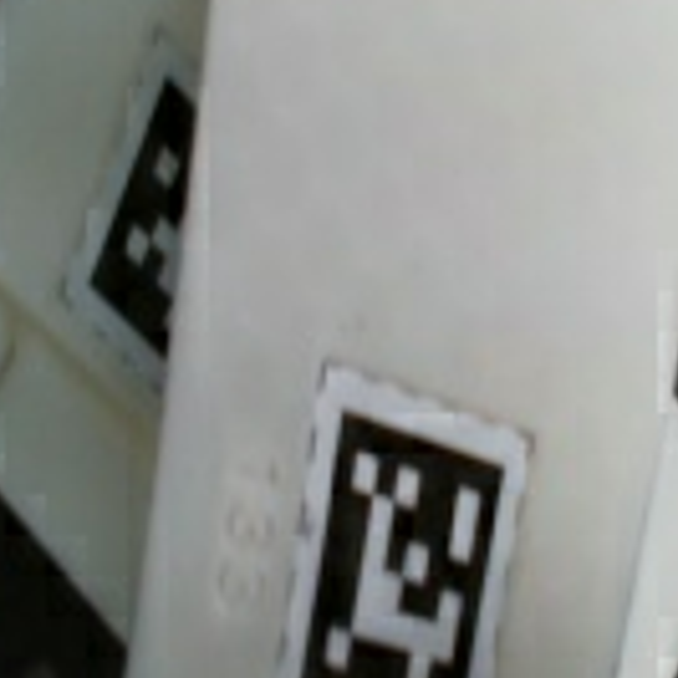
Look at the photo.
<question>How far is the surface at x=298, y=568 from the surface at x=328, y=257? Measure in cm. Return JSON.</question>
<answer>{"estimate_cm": 2.0}</answer>
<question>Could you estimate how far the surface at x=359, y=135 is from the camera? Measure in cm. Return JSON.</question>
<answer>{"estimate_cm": 8.4}</answer>
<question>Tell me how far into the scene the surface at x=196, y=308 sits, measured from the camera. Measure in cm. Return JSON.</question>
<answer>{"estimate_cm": 8.5}</answer>
